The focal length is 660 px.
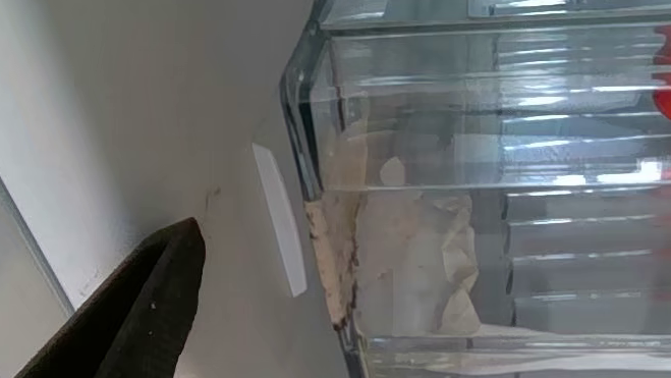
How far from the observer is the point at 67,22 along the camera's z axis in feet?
0.366

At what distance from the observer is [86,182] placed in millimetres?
116

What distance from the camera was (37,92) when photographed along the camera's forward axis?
109 millimetres

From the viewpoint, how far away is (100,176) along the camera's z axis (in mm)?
117

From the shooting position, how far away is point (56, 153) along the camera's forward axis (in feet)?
0.372

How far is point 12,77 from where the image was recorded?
10.9 cm

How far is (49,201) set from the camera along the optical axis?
0.390ft

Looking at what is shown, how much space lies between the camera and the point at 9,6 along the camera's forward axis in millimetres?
107

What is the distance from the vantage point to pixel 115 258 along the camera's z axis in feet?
0.404
